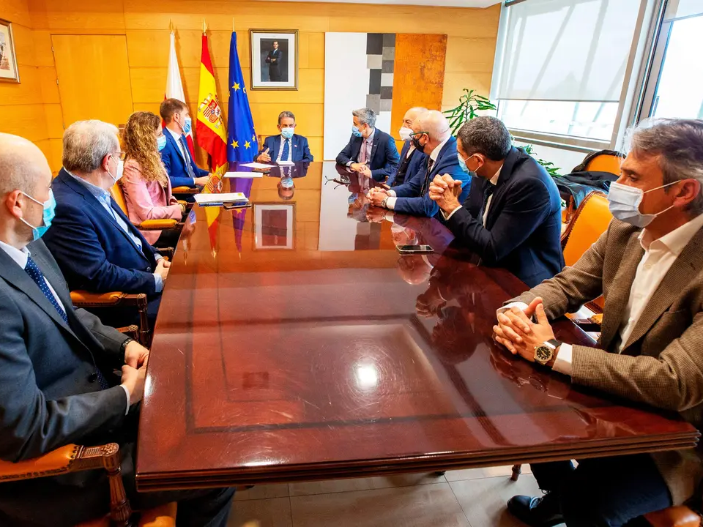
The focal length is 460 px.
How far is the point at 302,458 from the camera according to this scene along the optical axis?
0.80 meters

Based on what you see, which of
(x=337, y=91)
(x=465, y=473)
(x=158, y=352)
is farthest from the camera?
(x=337, y=91)

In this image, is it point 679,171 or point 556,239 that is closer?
point 679,171

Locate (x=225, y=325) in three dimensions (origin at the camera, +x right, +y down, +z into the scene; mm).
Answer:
(-344, 169, 1227)

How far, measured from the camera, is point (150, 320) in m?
1.99

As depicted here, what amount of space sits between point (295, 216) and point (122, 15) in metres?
4.41

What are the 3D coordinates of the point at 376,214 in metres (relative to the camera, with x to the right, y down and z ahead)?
(0.13, -0.28, 2.57)

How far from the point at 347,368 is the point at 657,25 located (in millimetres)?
4464

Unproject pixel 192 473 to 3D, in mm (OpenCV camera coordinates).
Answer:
(-272, 358, 761)

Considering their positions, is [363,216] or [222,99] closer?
[363,216]

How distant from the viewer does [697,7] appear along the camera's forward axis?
3612 mm

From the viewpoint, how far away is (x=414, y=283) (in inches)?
61.7

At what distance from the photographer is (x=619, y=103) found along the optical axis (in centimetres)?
425

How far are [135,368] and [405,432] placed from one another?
85cm

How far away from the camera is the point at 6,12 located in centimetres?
436

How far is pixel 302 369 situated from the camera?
104 cm

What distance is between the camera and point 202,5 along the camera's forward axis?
17.0ft

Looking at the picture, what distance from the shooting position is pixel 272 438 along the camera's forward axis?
84 cm

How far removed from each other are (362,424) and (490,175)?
1.44 meters

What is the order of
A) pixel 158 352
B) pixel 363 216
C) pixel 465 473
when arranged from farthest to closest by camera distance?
pixel 363 216, pixel 465 473, pixel 158 352

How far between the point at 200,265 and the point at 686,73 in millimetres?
4161

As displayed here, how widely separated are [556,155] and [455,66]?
1866 millimetres

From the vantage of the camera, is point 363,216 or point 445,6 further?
point 445,6
